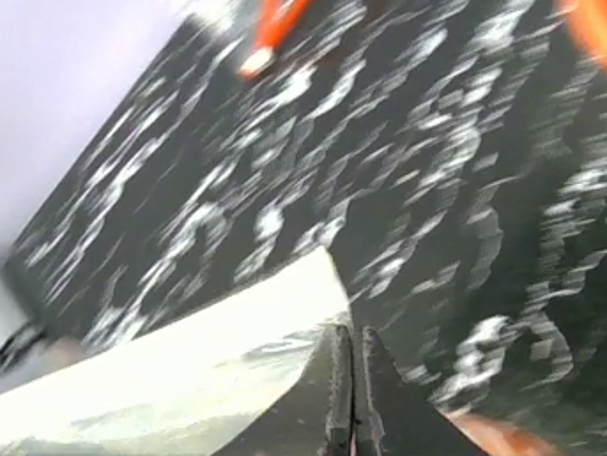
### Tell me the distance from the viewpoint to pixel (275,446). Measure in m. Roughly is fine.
Approximately 0.08 metres.

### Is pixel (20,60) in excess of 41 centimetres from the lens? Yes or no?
Yes.

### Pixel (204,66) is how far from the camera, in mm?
Approximately 722 millimetres.

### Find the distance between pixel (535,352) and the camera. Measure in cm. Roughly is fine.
Approximately 38 centimetres.

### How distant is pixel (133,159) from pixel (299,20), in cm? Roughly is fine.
Approximately 22 centimetres.

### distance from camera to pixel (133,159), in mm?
Approximately 715 millimetres.

